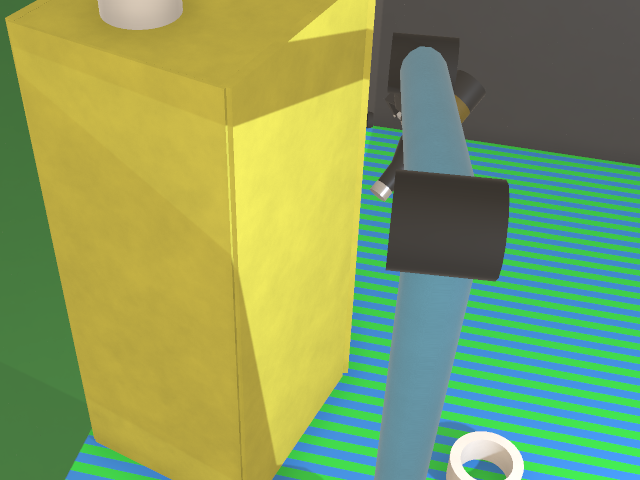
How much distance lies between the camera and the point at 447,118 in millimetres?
835

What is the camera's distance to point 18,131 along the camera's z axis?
3217 millimetres

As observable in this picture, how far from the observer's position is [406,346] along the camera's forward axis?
0.769m

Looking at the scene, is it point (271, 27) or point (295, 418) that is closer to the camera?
point (271, 27)

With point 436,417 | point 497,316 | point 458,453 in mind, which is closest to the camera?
point 436,417

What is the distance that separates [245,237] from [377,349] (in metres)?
0.623

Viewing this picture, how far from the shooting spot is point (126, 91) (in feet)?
2.947

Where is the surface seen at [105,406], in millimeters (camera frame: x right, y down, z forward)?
(-308, 239, 1294)

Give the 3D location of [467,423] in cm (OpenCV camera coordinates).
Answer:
(23.2, 28.9, 142.1)

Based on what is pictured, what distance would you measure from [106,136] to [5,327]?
66.82 inches

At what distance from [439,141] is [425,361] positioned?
189mm

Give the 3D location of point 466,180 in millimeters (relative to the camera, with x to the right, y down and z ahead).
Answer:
(107, -43, 656)

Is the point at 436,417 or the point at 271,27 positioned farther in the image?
the point at 271,27

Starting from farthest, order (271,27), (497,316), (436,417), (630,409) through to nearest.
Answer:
(497,316)
(630,409)
(271,27)
(436,417)

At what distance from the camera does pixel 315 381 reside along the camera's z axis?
1.364 meters

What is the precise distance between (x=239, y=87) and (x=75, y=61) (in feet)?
0.608

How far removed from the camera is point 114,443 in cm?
134.7

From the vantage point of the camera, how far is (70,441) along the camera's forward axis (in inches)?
86.63

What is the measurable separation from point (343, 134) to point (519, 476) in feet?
1.834

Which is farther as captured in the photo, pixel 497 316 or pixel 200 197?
pixel 497 316

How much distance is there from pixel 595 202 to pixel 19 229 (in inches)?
69.80

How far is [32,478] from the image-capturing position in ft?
6.945

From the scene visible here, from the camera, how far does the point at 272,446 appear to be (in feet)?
4.206
